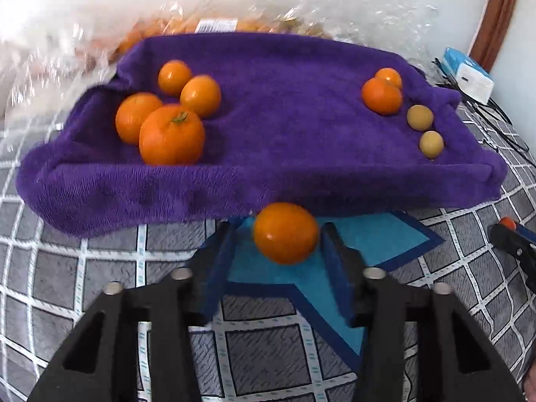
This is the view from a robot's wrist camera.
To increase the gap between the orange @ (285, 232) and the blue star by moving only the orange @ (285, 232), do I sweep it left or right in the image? left
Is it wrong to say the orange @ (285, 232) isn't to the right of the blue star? no
